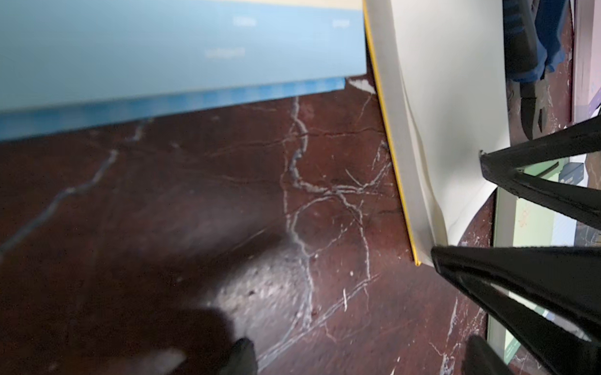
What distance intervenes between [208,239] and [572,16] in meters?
0.344

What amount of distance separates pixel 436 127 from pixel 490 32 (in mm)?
61

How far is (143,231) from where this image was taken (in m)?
0.087

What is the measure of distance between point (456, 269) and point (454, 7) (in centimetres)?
10.4

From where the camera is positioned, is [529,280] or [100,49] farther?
[529,280]

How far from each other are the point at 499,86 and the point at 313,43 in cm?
13.3

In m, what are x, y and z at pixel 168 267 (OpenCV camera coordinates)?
(-0.032, 0.019, 0.092)

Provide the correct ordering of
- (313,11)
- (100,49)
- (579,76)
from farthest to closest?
1. (579,76)
2. (313,11)
3. (100,49)

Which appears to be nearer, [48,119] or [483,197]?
[48,119]

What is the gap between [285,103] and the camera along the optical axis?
0.102m

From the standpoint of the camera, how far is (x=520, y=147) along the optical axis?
141 mm

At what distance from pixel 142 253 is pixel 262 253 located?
1.29 inches

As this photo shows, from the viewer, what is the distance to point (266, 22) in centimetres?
7.8

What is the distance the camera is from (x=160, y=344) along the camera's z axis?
95 millimetres

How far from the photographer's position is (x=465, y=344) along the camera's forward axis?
8.23 inches

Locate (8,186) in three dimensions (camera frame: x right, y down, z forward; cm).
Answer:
(-5.4, -0.1, 7.3)

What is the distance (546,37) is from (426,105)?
134 mm

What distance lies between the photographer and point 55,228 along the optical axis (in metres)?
0.078

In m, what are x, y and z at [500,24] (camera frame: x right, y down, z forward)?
(0.105, -0.080, 0.150)

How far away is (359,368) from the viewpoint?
0.477 feet

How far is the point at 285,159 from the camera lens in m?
0.106

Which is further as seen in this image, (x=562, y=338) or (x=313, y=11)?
(x=562, y=338)

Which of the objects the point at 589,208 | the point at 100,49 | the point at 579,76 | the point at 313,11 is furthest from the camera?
the point at 579,76
